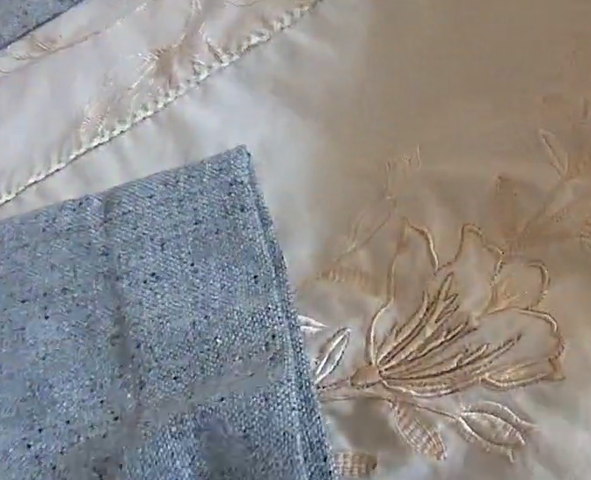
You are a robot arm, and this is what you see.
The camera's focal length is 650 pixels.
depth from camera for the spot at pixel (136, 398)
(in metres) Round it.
The depth is 0.18m.

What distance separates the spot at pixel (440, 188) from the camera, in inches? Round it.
I'd estimate 8in.

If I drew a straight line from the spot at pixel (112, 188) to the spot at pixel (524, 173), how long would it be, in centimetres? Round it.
It's about 13cm.

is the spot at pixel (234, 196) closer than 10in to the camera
yes

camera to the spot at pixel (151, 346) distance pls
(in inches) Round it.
Roughly 7in.

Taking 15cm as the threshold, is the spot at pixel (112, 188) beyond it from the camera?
yes

